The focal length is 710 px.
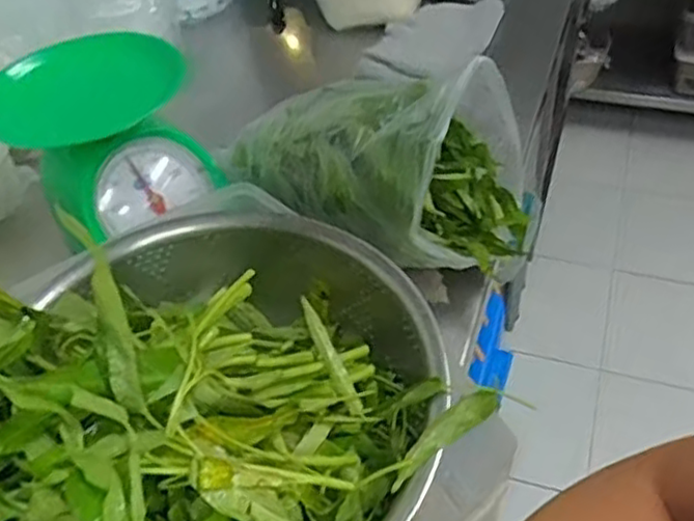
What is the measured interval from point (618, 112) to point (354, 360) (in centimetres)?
183.0

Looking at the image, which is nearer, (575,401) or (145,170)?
(145,170)

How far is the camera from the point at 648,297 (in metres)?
1.746

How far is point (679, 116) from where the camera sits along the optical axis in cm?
198.9

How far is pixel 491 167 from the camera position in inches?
22.68

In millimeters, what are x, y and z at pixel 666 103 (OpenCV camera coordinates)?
(902, -444, 1957)

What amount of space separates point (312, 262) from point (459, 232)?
0.127m

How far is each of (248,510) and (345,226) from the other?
26.5cm

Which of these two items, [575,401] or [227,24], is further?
[575,401]

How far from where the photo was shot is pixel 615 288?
1.741 metres

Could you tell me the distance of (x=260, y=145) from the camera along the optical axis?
60.7cm

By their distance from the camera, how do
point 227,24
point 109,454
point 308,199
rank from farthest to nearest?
1. point 227,24
2. point 308,199
3. point 109,454

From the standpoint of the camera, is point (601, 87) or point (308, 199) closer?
point (308, 199)

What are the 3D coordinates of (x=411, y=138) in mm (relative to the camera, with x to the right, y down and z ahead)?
(44, -84, 487)

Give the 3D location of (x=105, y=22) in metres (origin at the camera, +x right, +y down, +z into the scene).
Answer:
(-0.256, -0.253, 0.767)

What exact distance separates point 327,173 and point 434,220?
0.096 metres

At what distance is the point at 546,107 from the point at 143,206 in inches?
32.07

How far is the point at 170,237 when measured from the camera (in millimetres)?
541

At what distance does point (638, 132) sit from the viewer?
6.823ft

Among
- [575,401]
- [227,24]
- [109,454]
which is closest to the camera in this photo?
[109,454]

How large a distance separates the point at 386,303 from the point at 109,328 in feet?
0.678

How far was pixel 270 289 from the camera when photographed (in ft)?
1.859

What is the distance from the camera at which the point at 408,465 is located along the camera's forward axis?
39.3cm
